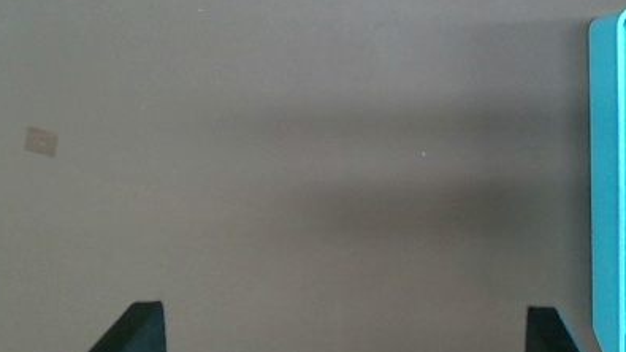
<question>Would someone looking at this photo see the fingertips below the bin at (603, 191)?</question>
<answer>Yes.</answer>
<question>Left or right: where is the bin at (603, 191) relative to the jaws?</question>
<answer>Right.</answer>
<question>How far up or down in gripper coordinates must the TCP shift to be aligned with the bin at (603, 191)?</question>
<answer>0.059 m down.</answer>
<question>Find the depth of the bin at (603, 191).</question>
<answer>0.518 m.</answer>
